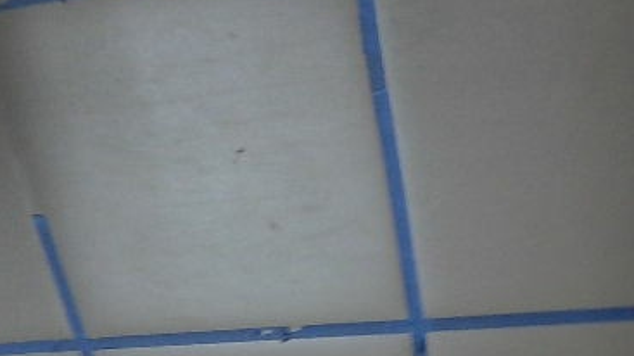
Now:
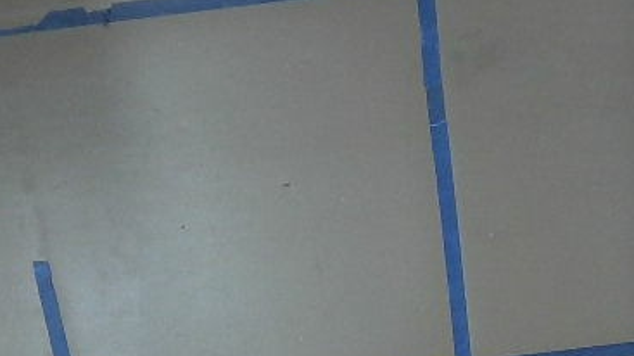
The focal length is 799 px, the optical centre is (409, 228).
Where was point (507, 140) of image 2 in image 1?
[449, 109]
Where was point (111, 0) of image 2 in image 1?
out of view
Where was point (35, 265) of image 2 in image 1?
[33, 217]
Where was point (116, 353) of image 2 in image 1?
[108, 295]
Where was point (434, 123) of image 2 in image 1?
[375, 92]
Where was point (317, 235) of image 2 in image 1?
[272, 198]
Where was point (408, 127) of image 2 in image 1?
[350, 95]
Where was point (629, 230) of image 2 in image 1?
[580, 201]
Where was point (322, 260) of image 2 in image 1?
[278, 220]
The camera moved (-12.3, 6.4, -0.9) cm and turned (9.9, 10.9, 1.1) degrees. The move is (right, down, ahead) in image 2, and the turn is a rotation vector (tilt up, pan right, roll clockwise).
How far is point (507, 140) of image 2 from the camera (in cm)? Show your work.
In image 1: (449, 109)
Lens distortion: small
With the camera's turn undone = (449, 109) rotated by (-9.9, -10.9, -1.1) degrees = (295, 249)
Parallax in x = 295 − 507 = -212 px
Pixels from centre = 295 − 409 = -114 px
Depth = (focal length × move right − pixels from centre × move ahead) / parallax = (799 × (-12.3) − (-114) × (-0.9)) / (-212) = (-9827.7 − 102.6) / (-212) = -9930.3 / (-212) = 46.8 cm
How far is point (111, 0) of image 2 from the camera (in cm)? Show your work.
In image 1: out of view, so can't triangulate
Depth by eye ≈ 44.7 cm
